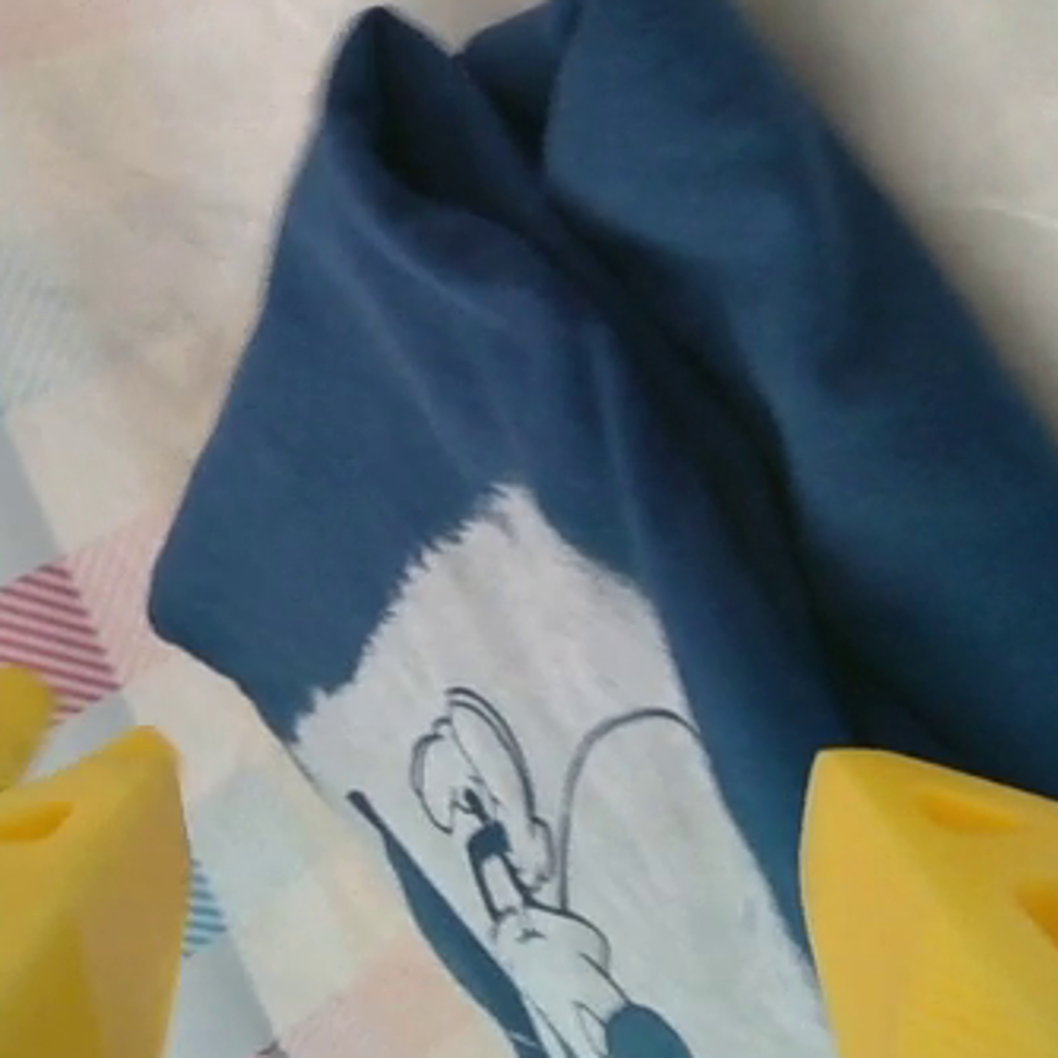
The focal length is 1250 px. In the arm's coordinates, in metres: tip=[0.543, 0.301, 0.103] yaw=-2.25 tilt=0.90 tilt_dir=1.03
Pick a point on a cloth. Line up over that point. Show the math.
Cloth: at (761, 473)
Spot straight below the gripper: (1016, 447)
Offset right in the image ≈ -0.025 m
Offset up in the image ≈ -0.014 m
Image right, in the arm's axes = (cos(yaw), sin(yaw)) = (cos(-2.25), sin(-2.25)) = (-0.628, -0.778)
Image up, in the arm's axes = (-sin(yaw), cos(yaw)) = (0.778, -0.628)
Move = offset right × image right + offset up × image up = -0.025 × (-0.628, -0.778) + (-0.014) × (0.778, -0.628) = (0.005, 0.028) m
New position = tip + move = (0.543, 0.301) + (0.005, 0.028) = (0.548, 0.329) m
Length of the move = √(0.005² + 0.028²) = 0.028 m
Lined up before the move (within 0.02 m)? 0.028 ≥ 0.02, so no
